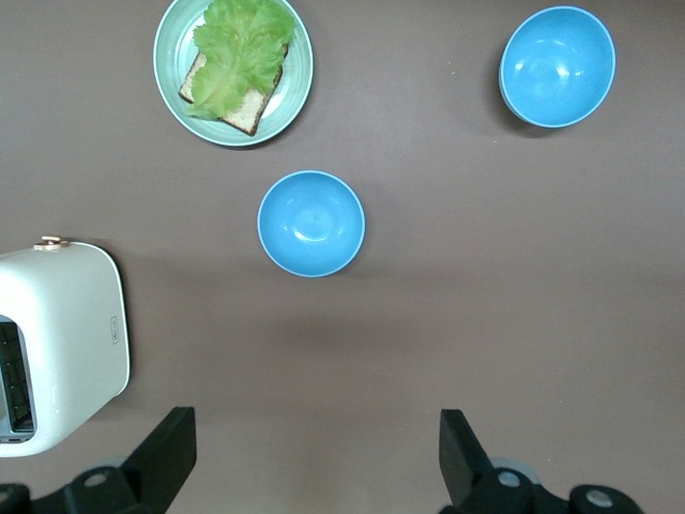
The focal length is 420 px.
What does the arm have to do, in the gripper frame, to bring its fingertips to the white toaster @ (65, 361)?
Left: 0.308 meters, down: 0.077 meters, forward: 0.296 meters
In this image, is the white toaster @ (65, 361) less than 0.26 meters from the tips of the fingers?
No
